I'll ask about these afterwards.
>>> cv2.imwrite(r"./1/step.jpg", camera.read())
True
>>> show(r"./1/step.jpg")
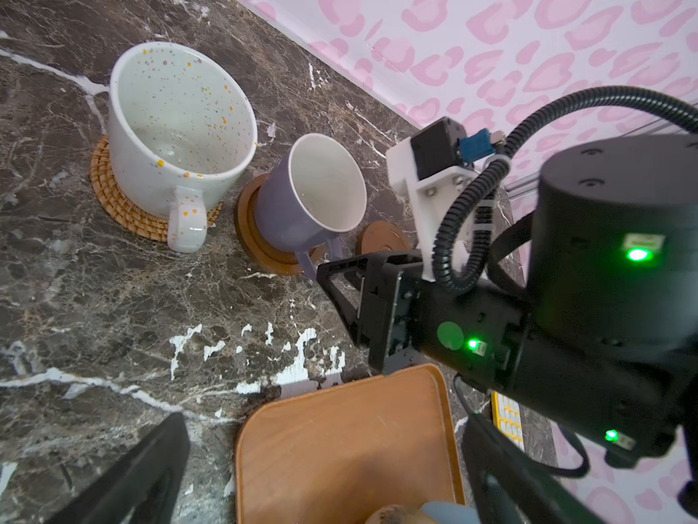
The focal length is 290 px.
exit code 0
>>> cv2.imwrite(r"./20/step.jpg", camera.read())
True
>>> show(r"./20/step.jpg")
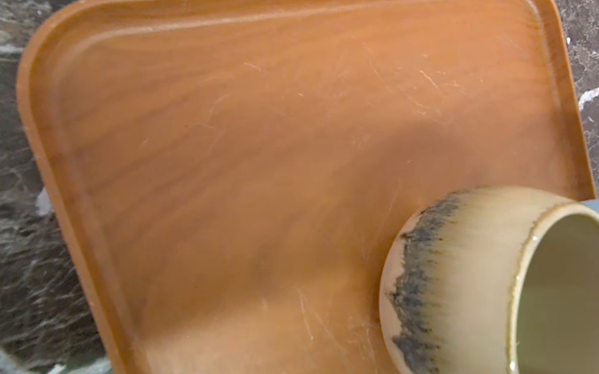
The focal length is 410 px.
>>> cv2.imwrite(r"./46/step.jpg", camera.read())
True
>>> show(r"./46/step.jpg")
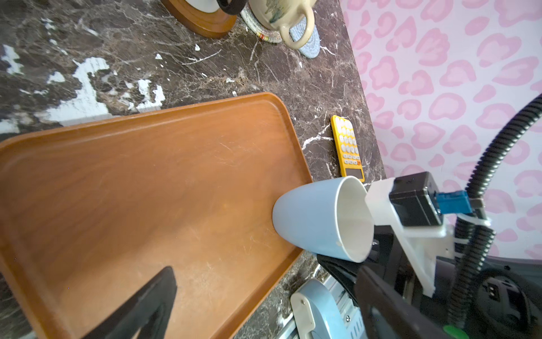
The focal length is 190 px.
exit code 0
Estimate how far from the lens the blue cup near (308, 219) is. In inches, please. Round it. 8 inches from the camera.
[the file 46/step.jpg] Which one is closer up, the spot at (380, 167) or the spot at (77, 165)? That would be the spot at (77, 165).
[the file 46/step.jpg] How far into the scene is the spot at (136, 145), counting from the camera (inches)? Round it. The depth is 7 inches.
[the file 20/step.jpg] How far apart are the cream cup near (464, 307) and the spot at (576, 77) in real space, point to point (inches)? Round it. Roughly 10 inches.
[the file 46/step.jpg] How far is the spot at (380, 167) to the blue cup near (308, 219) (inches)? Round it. Around 18 inches, point to point.
